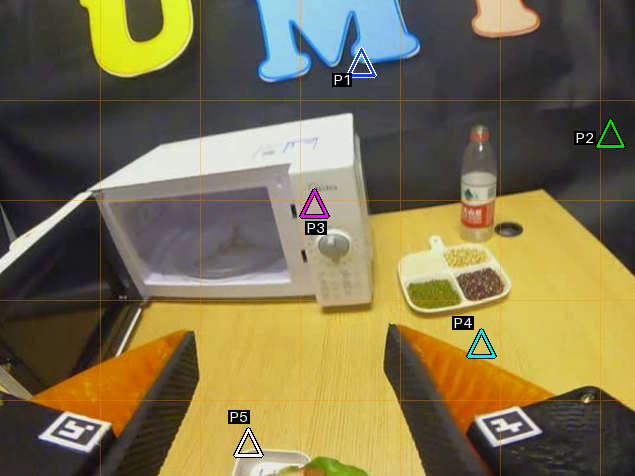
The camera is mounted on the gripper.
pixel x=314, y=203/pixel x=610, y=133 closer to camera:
pixel x=314, y=203
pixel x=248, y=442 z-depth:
34.7 cm
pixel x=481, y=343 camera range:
42.5 cm
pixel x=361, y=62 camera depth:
69.1 cm
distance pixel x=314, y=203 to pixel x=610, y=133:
77.2 cm
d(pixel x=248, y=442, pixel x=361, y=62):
75.5 cm
